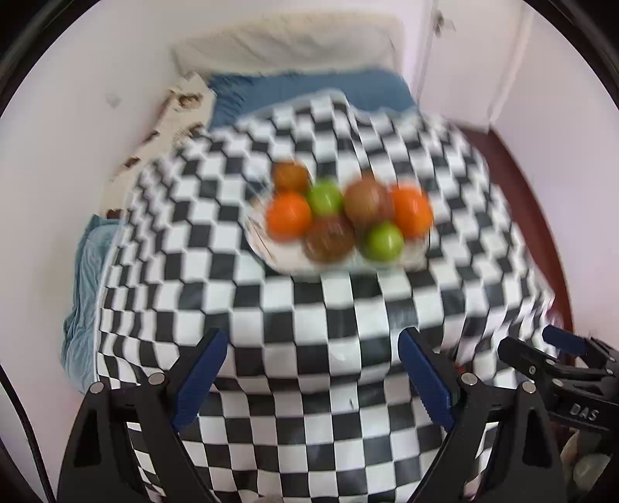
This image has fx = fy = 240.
**Question:** Is point (436, 182) or point (401, 81) the nearer one? Format: JSON
**Answer:** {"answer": "point (436, 182)"}

**Question:** Is point (237, 367) or point (460, 168) the nearer one? Format: JSON
**Answer:** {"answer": "point (237, 367)"}

**Question:** Is point (440, 308) or point (377, 91) the nearer one? Format: JSON
**Answer:** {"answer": "point (440, 308)"}

**Question:** Estimate the distance from the camera to point (156, 124). In cm, please. Format: JSON
**Answer:** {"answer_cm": 103.6}

**Question:** Please compute the straight-line distance between point (237, 367) and point (436, 182). In cm, please. Format: JSON
**Answer:** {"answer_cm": 43.8}

